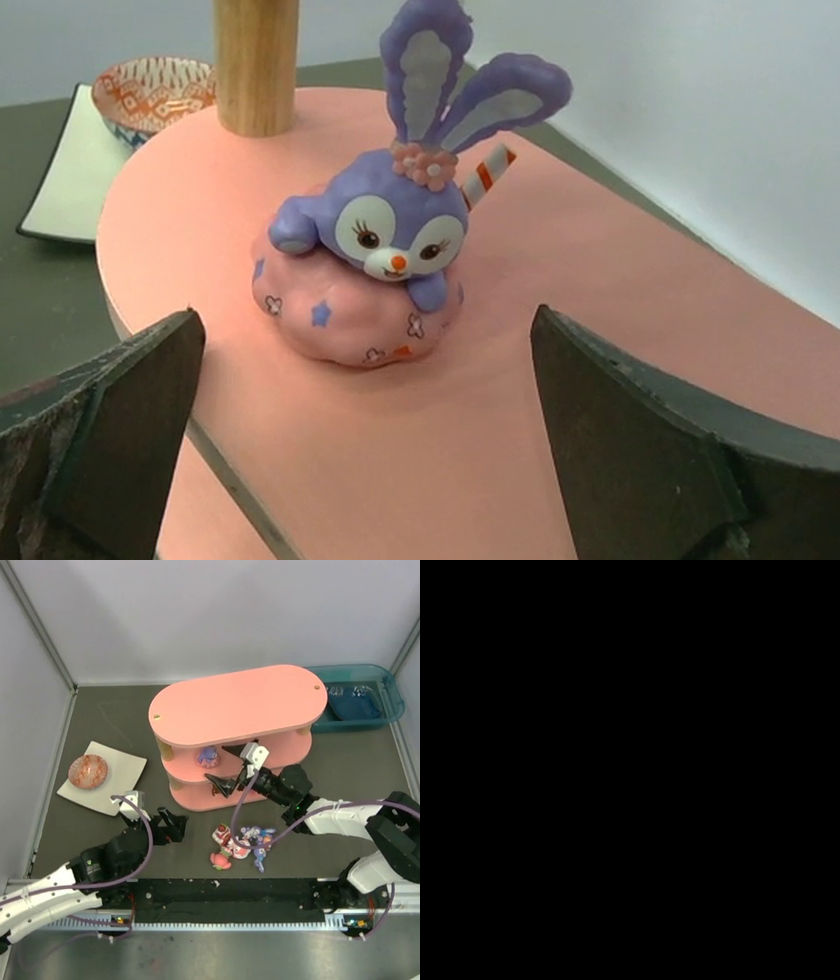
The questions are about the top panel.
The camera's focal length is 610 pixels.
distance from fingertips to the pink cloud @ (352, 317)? 0.010 metres
